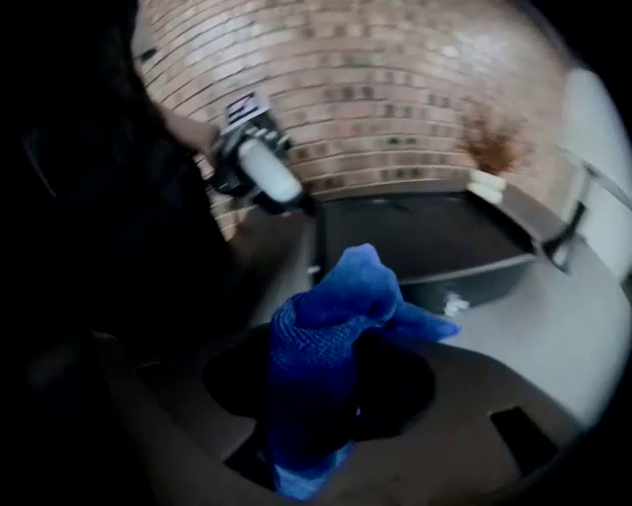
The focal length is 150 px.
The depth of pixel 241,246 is 30.1 cm.
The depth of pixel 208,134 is 15.1 cm.
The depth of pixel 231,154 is 14.6 cm.
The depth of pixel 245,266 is 25.0 cm.
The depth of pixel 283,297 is 18.9 cm.
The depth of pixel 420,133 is 40.8 cm.
